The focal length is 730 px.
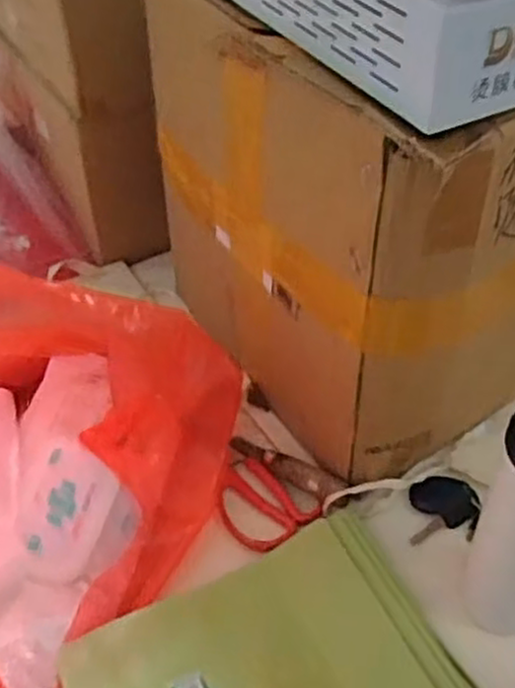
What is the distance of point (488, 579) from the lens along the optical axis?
2.150ft

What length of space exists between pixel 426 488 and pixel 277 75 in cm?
41.3

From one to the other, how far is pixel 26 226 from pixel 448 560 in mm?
650

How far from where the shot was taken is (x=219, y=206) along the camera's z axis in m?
0.68

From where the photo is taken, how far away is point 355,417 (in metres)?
0.63

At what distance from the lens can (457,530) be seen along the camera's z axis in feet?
2.24

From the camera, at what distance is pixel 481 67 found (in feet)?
1.36

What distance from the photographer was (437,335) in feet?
1.83

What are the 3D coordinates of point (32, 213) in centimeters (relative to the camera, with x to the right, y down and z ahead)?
(-27.7, -17.0, 97.7)

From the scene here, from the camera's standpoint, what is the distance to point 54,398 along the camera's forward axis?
2.448ft

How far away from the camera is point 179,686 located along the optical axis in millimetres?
591

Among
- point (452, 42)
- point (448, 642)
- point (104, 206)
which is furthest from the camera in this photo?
point (104, 206)

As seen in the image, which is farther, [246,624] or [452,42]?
[246,624]

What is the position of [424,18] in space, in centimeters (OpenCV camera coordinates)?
(9.4, -18.6, 39.1)

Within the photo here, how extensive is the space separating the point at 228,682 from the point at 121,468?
203mm

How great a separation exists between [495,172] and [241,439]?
0.40 meters

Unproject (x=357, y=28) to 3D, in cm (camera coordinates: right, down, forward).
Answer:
(6.4, -20.2, 44.7)

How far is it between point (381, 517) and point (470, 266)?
0.28m

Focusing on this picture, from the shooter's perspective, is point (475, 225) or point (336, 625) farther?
point (336, 625)

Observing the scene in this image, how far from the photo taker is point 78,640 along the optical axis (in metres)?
0.60

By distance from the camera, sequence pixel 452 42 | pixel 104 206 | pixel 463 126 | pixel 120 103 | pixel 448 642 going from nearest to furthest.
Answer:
pixel 452 42
pixel 463 126
pixel 448 642
pixel 120 103
pixel 104 206

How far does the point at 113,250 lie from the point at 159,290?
7.3 cm

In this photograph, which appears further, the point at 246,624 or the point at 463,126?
the point at 246,624
